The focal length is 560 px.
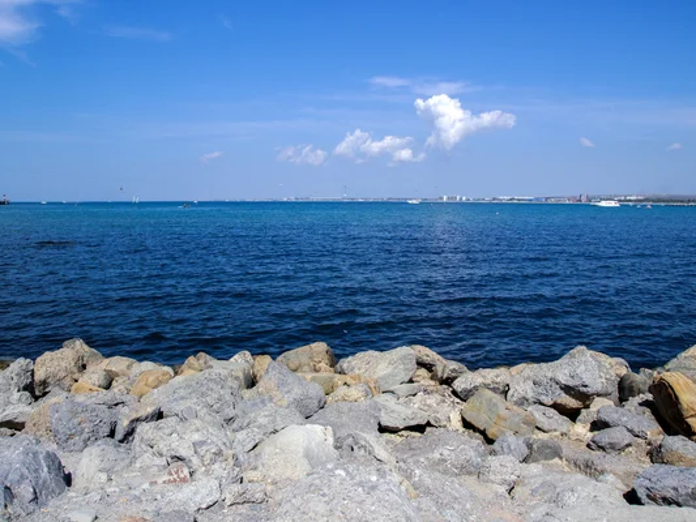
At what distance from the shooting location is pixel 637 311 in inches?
1144

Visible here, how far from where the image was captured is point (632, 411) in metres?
12.4

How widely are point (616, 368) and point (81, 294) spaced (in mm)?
28047

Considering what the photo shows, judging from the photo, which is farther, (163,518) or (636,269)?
(636,269)

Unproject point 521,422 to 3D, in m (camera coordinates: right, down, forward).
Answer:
(3.55, 3.30, 11.46)

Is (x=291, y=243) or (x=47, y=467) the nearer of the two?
(x=47, y=467)

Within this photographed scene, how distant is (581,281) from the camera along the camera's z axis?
124 feet

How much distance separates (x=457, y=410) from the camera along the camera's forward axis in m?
12.5

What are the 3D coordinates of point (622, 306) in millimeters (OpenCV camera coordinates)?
(14739, 2426, 30215)

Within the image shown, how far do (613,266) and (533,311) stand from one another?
67.6 feet

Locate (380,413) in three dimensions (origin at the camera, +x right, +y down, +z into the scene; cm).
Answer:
(67, 312, 1146)

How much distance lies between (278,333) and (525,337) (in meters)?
10.7

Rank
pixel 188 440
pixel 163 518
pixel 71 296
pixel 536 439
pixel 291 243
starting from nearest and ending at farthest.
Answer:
pixel 163 518, pixel 188 440, pixel 536 439, pixel 71 296, pixel 291 243

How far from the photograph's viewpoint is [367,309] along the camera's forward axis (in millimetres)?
28659

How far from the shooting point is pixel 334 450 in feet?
29.5

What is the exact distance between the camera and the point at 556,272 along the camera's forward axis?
41.7 m

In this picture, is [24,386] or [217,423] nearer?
[217,423]

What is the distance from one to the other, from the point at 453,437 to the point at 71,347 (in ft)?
41.1

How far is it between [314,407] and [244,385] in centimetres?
297

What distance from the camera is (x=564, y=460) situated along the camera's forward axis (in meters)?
10.4

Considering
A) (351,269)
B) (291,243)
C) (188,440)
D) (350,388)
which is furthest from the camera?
(291,243)

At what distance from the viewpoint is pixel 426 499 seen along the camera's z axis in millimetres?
7752

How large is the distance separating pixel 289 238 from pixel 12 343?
166 ft
